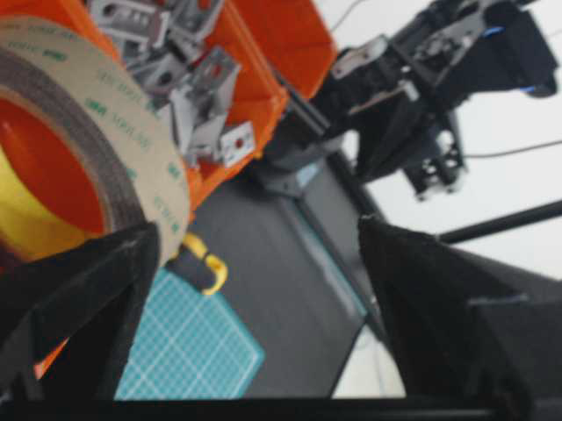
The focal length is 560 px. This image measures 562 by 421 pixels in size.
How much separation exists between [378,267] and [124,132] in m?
0.09

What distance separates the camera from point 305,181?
0.79m

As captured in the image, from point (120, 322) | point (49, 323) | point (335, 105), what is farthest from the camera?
point (335, 105)

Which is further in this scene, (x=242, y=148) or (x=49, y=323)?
(x=242, y=148)

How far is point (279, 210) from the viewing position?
0.77 meters

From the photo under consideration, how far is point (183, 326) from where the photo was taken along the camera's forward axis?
0.59 m

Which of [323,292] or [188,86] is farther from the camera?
[323,292]

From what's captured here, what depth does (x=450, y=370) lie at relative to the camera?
12.6 cm

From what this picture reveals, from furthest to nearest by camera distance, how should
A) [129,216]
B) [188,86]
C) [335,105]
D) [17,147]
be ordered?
[335,105], [188,86], [17,147], [129,216]

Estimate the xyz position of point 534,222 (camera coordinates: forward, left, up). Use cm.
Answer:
(81.0, -38.4, -2.3)

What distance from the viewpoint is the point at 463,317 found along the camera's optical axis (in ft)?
0.32

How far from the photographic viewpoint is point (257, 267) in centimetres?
70.1

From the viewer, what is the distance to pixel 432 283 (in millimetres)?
111

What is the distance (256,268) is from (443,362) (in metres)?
0.58

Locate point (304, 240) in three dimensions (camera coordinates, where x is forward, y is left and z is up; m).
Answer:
(0.787, -0.048, -0.048)

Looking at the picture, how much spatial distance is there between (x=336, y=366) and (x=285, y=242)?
183 millimetres

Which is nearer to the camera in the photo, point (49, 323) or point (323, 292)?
point (49, 323)

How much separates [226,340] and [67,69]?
49.8cm

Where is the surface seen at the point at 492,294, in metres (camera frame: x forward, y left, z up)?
(0.098, -0.039, -0.015)

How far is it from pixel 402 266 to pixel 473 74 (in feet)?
1.04

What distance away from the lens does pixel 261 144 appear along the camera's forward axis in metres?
0.35

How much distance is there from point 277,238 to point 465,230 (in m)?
0.33

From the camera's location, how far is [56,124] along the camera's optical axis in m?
0.17
